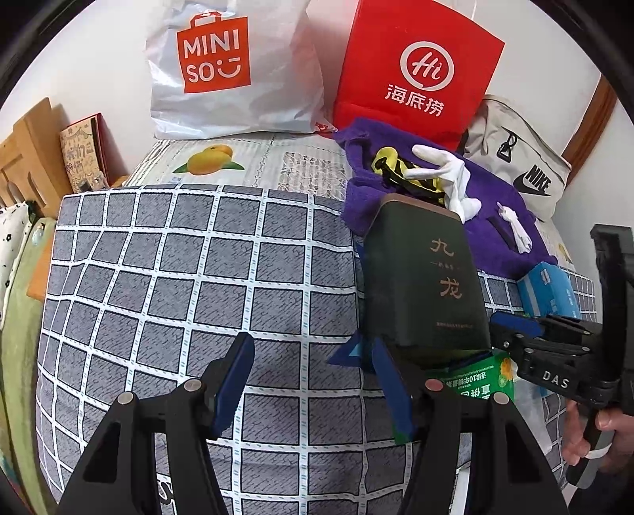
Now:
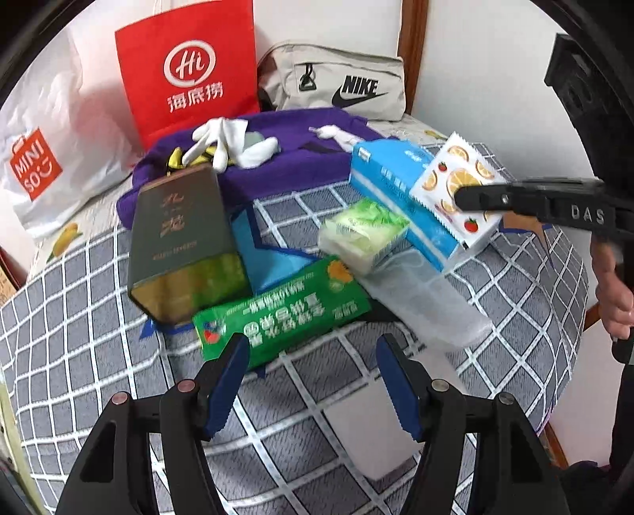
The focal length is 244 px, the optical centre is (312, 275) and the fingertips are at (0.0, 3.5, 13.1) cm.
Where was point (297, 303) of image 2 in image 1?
[476, 390]
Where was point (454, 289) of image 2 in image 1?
[542, 410]
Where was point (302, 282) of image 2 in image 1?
[485, 372]
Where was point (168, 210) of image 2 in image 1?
[442, 263]
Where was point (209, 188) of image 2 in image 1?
[465, 251]
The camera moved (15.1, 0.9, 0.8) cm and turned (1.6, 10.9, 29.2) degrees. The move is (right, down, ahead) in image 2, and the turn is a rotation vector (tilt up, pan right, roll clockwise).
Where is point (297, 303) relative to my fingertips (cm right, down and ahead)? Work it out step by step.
Same point in image 1: (476, 390)
Lens distortion: too large to triangulate
Depth by eye ≈ 17.1 cm
Right of the camera = (x − centre x) × depth / focal length = (297 − 312) × 17.1 / 244 = -1.1 cm
Down from the camera = (y − centre y) × depth / focal length = (303 − 275) × 17.1 / 244 = 2.0 cm
From the fingertips = (right, down, depth) − fingertips = (-1.1, 2.0, 17.1) − (0.0, 3.5, 13.1) = (-1.1, -1.5, 4.0) cm
Between the fingers? no
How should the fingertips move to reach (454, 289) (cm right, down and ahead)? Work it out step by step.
Same point in image 1: (542, 410)
Lens distortion: too large to triangulate
Depth by eye ≈ 19.1 cm
Right of the camera ≈ 12.6 cm
Down from the camera ≈ 1.3 cm
From the fingertips = (right, down, depth) − fingertips = (12.6, 1.3, 19.1) − (0.0, 3.5, 13.1) = (12.6, -2.2, 6.0) cm
Between the fingers? no
